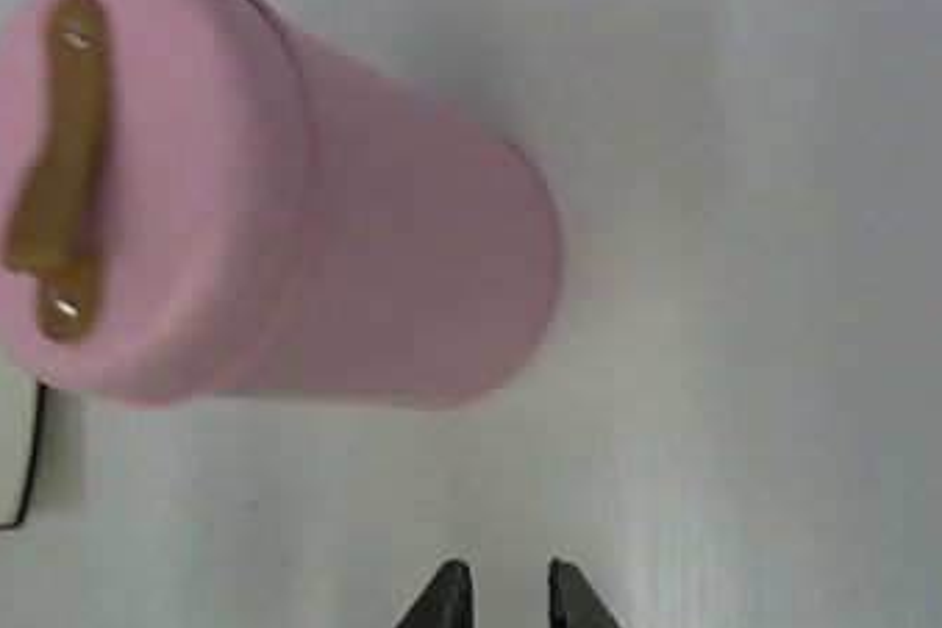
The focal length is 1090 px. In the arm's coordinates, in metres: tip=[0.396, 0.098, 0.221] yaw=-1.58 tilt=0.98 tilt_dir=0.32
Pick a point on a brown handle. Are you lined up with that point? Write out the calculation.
Brown handle: pixel (45, 245)
Going straight down, the gripper lands at: (806, 524)
Offset right in the image ≈ -0.134 m
Offset up in the image ≈ 0.068 m
Image right, in the arm's axes = (cos(yaw), sin(yaw)) = (cos(-1.58), sin(-1.58)) = (-0.009, -1.000)
Image up, in the arm's axes = (-sin(yaw), cos(yaw)) = (1.000, -0.009)
Move = offset right * image right + offset up * image up = -0.134 * (-0.009, -1.000) + 0.068 * (1.000, -0.009) = (0.069, 0.133) m
New position = tip + move = (0.396, 0.098) + (0.069, 0.133) = (0.465, 0.231) m
Length of the move = sqrt(0.069^2 + 0.133^2) = 0.150 m
Lined up (within 0.02 m)? 0.150 >= 0.02, so no
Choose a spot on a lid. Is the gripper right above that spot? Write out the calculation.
Lid: pixel (131, 126)
Going straight down, the gripper lands at: (806, 524)
Offset right in the image ≈ -0.116 m
Offset up in the image ≈ 0.095 m
Image right, in the arm's axes = (cos(yaw), sin(yaw)) = (cos(-1.58), sin(-1.58)) = (-0.009, -1.000)
Image up, in the arm's axes = (-sin(yaw), cos(yaw)) = (1.000, -0.009)
Move = offset right * image right + offset up * image up = -0.116 * (-0.009, -1.000) + 0.095 * (1.000, -0.009) = (0.096, 0.115) m
New position = tip + move = (0.396, 0.098) + (0.096, 0.115) = (0.492, 0.213) m
Length of the move = sqrt(0.096^2 + 0.115^2) = 0.150 m
Lined up (within 0.02 m)? 0.150 >= 0.02, so no
